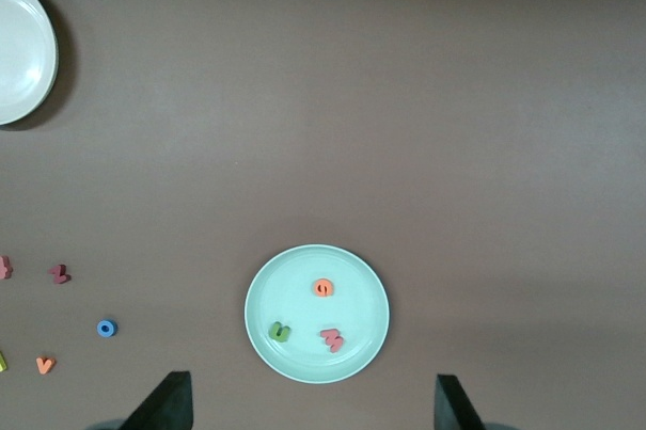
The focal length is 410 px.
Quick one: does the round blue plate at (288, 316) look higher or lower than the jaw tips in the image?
Higher
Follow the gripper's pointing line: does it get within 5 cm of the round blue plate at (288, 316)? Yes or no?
No
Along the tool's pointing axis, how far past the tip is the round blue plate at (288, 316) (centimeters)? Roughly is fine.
42 cm
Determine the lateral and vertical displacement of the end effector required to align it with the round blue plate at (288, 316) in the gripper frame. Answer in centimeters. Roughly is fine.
Left by 6 cm, down by 11 cm
